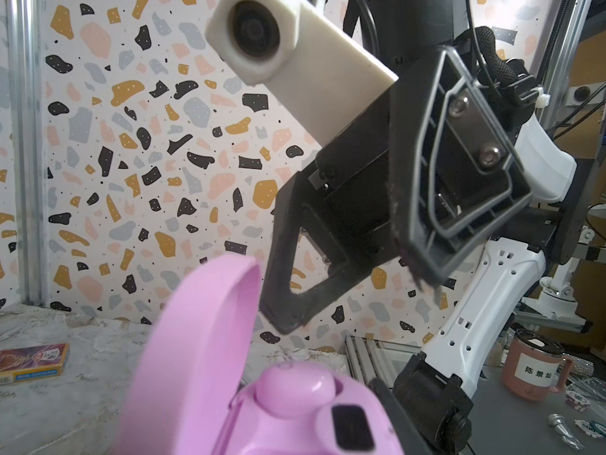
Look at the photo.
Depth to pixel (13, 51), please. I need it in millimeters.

about 550 millimeters

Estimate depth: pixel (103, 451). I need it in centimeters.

about 34.5 centimeters

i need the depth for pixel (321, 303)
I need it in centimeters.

about 13.1 centimeters

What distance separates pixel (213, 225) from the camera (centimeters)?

about 65.9 centimeters

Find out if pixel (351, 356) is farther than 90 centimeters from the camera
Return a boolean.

false

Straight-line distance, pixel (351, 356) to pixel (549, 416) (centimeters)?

about 37.1 centimeters

